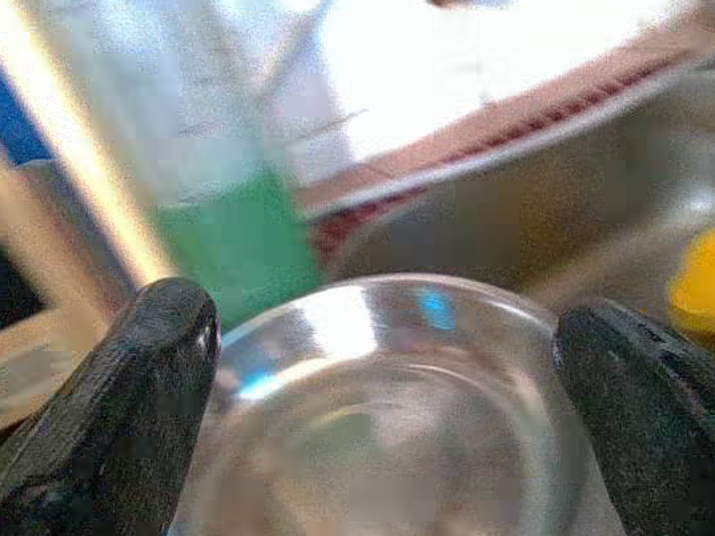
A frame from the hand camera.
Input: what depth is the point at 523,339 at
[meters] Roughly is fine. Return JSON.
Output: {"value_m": 0.19}
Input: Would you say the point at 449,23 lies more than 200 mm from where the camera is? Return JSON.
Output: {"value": true}
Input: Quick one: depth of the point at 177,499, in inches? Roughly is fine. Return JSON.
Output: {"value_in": 3}
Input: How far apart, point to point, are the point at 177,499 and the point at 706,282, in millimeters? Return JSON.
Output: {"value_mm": 408}
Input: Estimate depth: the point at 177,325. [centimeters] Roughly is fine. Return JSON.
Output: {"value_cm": 8}
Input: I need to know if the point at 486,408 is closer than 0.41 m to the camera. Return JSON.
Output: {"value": true}
